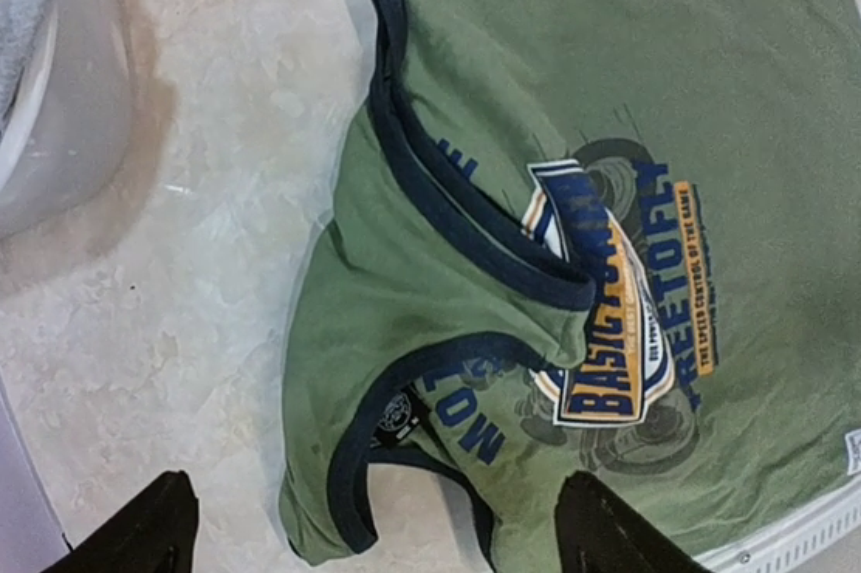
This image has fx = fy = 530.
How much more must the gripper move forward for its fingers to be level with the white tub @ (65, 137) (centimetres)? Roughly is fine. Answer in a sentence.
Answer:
The approach depth from the fingertips to the white tub @ (65, 137) is about 19 centimetres.
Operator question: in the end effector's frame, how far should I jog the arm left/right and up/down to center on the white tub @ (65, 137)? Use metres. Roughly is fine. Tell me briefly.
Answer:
It's 0.17 metres to the left and 0.03 metres up.
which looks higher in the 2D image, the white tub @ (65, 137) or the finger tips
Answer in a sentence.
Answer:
The white tub @ (65, 137) is higher in the 2D image.
